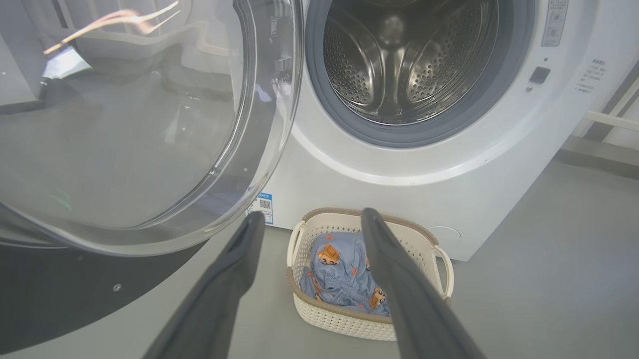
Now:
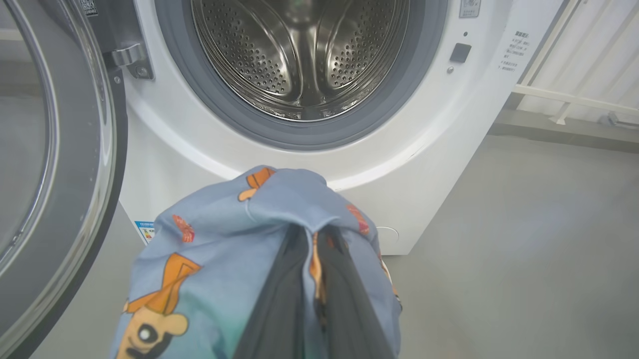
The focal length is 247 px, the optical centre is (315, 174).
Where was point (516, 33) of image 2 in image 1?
[593, 60]
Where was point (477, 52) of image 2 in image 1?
[555, 74]
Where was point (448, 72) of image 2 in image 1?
[527, 90]
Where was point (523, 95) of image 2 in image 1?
[611, 127]
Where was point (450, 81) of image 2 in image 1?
[528, 98]
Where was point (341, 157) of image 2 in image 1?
[419, 156]
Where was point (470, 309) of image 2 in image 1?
[527, 324]
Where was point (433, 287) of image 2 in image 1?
[490, 296]
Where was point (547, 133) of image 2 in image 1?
[637, 170]
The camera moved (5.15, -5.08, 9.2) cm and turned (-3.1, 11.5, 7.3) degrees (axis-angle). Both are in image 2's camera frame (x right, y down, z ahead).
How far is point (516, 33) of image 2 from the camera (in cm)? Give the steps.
Match in image 1: (593, 60)
Lens distortion: too large to triangulate
Estimated depth ≈ 27.2 cm
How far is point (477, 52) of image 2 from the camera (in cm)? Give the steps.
Match in image 1: (555, 74)
Lens distortion: too large to triangulate
Estimated depth ≈ 29.6 cm
